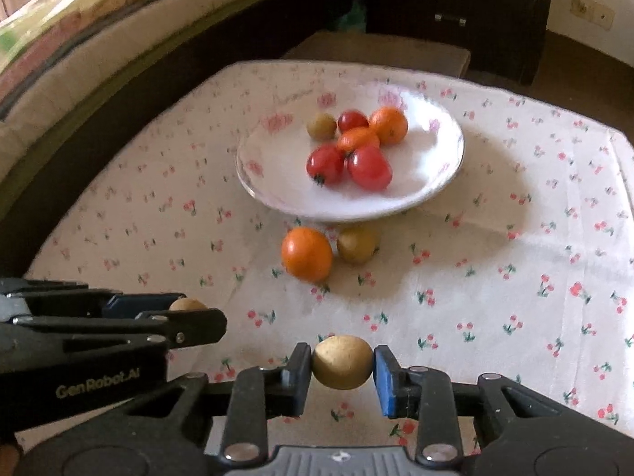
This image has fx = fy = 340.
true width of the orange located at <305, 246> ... 3 cm
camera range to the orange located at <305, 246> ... 21 cm
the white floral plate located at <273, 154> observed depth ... 28 cm
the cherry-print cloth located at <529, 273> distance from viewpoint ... 21 cm
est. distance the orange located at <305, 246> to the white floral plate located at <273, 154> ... 12 cm
